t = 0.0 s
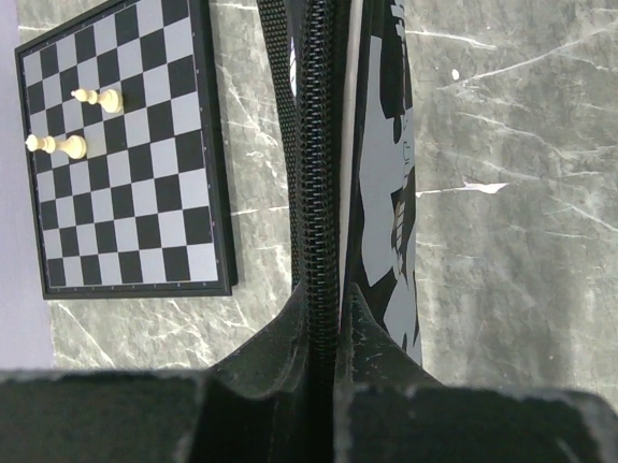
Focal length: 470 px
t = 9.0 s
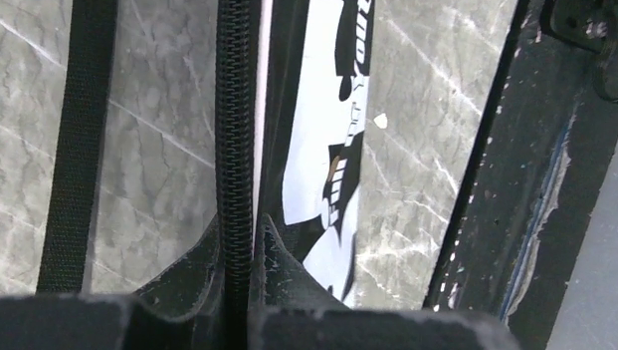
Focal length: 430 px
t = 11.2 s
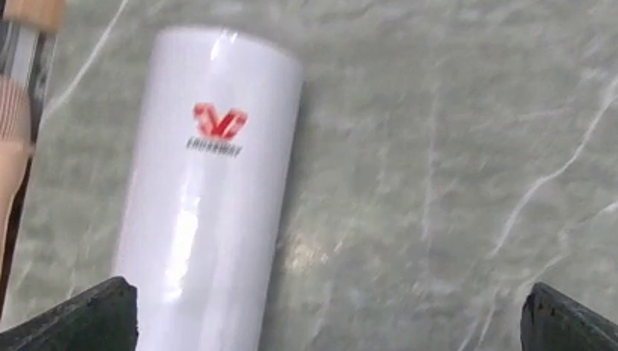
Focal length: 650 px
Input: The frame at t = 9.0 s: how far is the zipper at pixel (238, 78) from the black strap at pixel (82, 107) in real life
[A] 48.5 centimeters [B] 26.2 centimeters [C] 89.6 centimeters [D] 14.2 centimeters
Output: D
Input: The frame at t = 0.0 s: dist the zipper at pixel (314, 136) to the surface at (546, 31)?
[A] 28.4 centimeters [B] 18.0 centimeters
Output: A
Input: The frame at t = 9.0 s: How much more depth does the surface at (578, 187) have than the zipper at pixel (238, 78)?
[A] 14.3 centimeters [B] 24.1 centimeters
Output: B
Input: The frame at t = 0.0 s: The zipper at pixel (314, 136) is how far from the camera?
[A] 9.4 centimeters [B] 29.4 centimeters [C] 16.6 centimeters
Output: A
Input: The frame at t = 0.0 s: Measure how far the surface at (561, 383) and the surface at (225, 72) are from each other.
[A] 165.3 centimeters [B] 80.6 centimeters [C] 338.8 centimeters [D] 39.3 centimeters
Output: D
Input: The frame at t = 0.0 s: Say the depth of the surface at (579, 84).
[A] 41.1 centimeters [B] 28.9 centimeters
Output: B
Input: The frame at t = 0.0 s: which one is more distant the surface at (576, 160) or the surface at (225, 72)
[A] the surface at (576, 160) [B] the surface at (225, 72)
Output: B
